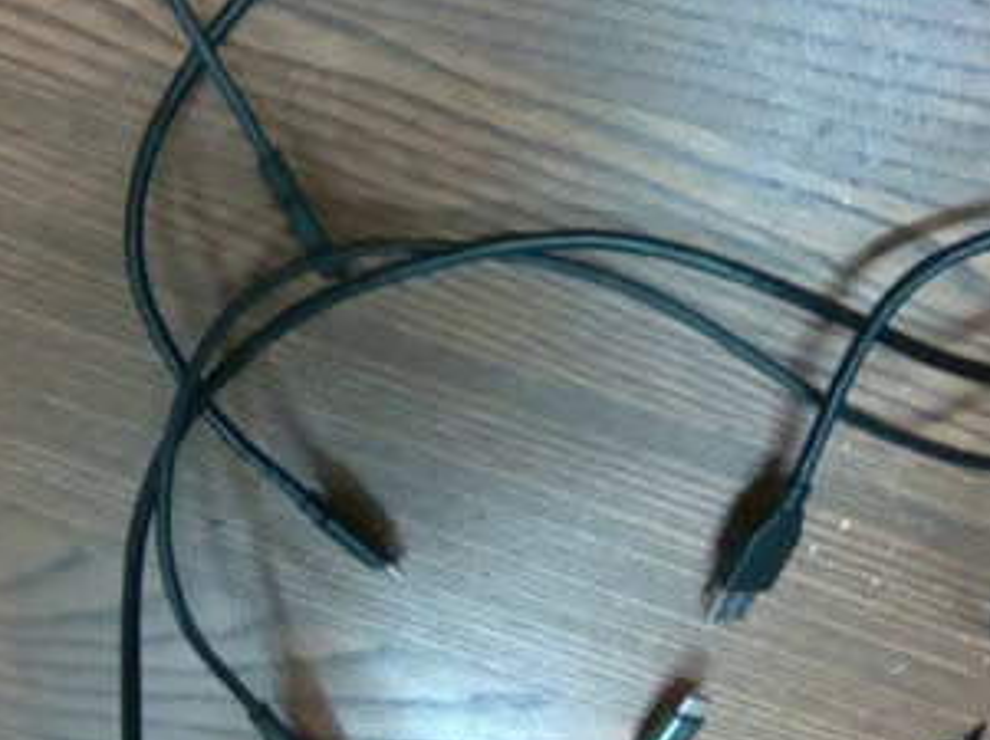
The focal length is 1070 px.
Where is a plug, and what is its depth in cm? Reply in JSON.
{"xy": [754, 557], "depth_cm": 29.0}
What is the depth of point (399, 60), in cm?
26.8
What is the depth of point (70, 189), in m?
0.28
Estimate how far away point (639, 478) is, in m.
0.29
